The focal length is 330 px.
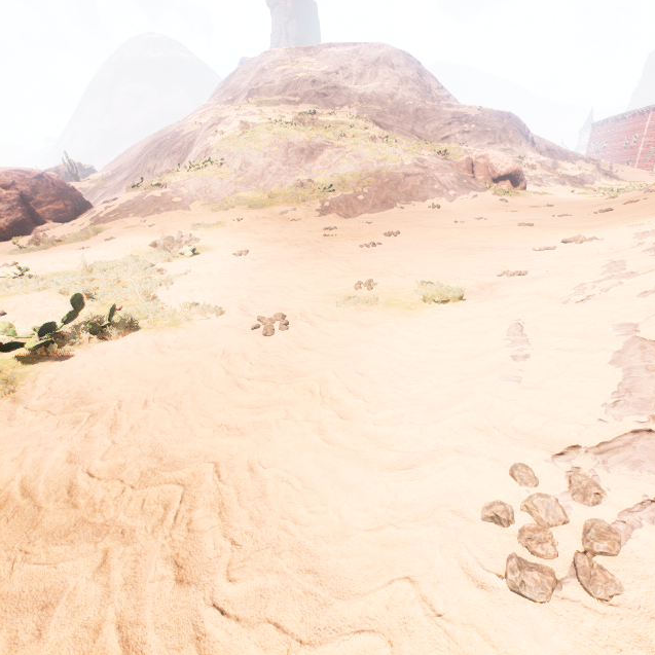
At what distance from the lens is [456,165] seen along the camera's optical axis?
24.8 m

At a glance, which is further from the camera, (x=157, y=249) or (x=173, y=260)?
(x=157, y=249)

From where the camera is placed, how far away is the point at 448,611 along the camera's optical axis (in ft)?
4.24

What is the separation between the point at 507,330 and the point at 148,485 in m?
3.36

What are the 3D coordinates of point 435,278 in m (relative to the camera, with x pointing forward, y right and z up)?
(6.16, 2.02, 0.93)

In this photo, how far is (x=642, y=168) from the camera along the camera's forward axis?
59.6 meters

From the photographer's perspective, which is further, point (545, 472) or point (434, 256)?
point (434, 256)

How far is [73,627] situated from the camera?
56.1 inches

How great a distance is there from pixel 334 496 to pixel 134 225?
1608cm

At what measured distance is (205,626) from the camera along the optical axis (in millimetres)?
1410

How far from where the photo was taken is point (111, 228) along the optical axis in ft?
48.6

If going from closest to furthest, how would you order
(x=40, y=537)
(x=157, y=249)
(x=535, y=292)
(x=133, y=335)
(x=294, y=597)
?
(x=294, y=597), (x=40, y=537), (x=535, y=292), (x=133, y=335), (x=157, y=249)

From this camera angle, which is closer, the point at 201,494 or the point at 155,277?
the point at 201,494

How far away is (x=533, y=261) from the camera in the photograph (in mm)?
6375

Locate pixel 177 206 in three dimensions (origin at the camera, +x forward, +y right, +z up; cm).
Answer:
(1630, -743, 601)

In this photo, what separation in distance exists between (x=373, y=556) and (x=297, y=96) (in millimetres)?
50267

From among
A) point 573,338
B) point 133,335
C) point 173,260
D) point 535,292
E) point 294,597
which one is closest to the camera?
point 294,597

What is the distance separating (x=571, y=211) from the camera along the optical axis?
50.7 feet

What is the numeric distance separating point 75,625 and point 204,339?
307 centimetres

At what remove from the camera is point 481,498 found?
168cm

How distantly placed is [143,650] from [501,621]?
4.70ft

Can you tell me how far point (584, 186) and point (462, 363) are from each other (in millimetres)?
40534

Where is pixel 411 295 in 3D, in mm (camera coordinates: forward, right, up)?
(5347, 1369, 519)
